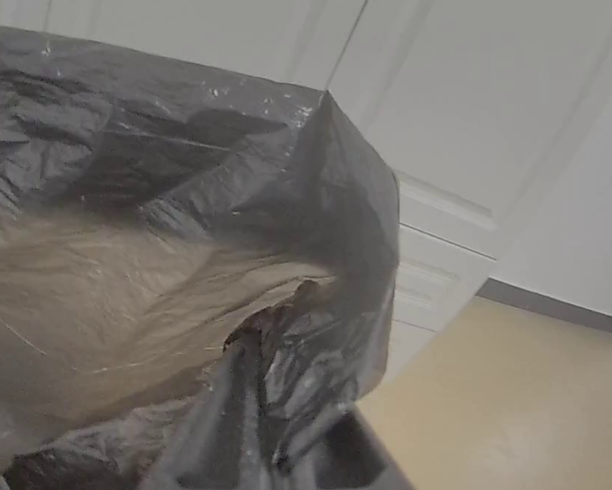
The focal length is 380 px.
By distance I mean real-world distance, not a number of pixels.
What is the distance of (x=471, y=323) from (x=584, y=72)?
101.3 cm

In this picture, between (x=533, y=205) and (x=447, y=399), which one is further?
(x=447, y=399)

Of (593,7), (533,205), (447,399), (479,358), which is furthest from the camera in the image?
(479,358)

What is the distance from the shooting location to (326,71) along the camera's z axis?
17.60 inches

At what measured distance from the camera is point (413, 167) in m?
0.533

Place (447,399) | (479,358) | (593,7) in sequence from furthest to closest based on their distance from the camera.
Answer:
(479,358) → (447,399) → (593,7)

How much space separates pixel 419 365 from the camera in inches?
41.46

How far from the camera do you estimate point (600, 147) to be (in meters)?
1.117

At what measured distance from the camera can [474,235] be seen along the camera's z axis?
1.991ft

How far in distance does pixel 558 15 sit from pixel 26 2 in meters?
0.734

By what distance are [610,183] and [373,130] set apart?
1236 mm

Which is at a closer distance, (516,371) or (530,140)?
(530,140)

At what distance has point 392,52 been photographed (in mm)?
434

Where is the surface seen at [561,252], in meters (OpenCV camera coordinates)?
(0.980, 0.072, 1.374)

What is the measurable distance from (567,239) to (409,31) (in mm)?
1289

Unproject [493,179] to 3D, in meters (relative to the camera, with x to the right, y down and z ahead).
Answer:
(0.284, -0.087, 0.548)

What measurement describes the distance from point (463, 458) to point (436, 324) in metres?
0.409

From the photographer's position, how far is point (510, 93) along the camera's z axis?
1.539 feet

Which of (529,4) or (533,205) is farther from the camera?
(533,205)

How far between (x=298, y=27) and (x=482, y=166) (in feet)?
1.084

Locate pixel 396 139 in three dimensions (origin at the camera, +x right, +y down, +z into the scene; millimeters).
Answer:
(127, -139, 507)

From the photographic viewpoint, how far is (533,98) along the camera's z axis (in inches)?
18.61

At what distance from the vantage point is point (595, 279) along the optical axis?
147.8 centimetres
